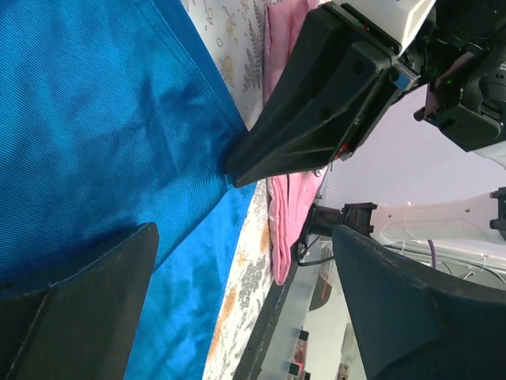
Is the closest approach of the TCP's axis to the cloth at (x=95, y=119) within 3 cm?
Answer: No
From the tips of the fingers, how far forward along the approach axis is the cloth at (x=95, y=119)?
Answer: 1.5 cm
